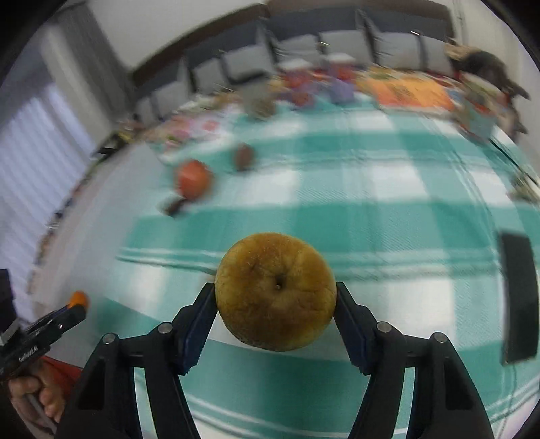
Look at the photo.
Which is the more distant of the spot at (169, 104) and the spot at (129, 191)?
The spot at (169, 104)

Looking at this photo, what's the depth of the spot at (405, 97)? (Unit: metres)
0.317 meters

Say which is nearer to the lens: the spot at (198, 218) or the spot at (125, 128).
The spot at (198, 218)

Okay, the spot at (316, 56) versus the spot at (170, 238): which one's closer to the camera?
The spot at (170, 238)

Give me the direct distance from the spot at (170, 238) to the spot at (125, 128). (Unit: metres)
1.523 meters

